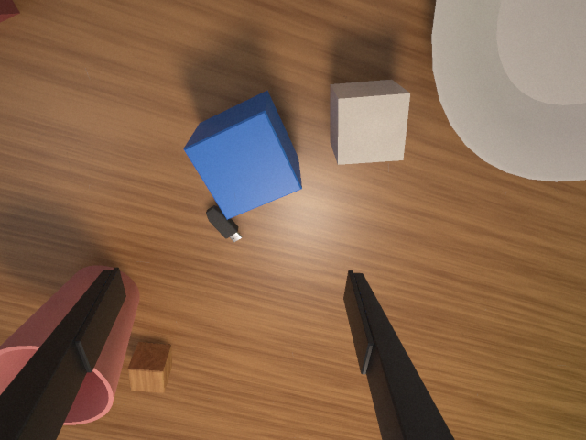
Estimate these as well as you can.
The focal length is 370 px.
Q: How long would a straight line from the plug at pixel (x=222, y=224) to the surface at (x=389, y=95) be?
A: A straight line from the plug at pixel (x=222, y=224) to the surface at (x=389, y=95) would be 14.0cm long.
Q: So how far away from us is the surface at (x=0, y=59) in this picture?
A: The camera is separated from the surface at (x=0, y=59) by 21.1cm.
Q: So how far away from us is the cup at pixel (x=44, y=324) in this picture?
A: The range from the camera to the cup at pixel (x=44, y=324) is 22.4cm.
